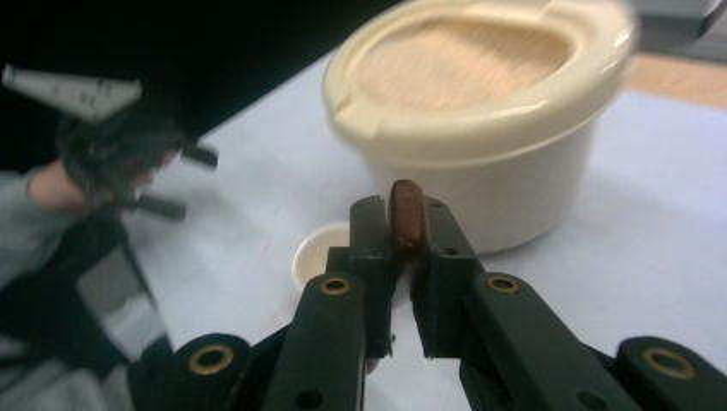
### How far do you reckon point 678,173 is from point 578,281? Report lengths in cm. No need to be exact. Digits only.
14

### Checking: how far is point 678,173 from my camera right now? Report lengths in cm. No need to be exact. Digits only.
30

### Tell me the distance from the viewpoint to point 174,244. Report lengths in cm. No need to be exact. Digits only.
43

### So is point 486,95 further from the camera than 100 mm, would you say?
Yes

